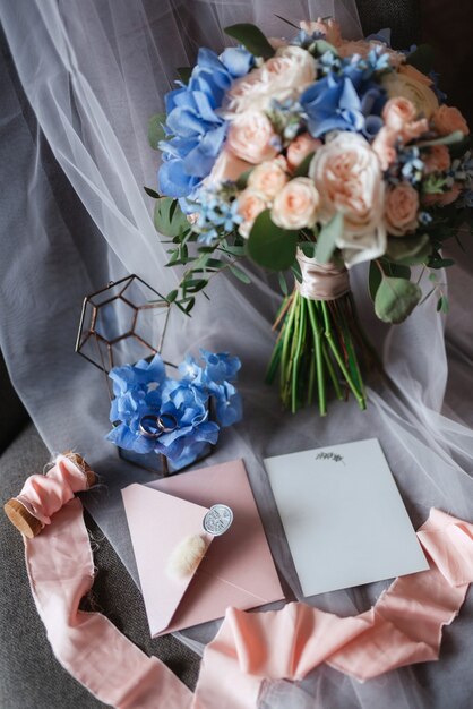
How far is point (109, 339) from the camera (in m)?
1.101
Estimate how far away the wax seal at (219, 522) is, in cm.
91.4
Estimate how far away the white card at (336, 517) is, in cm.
94.3
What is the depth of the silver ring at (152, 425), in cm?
92.8
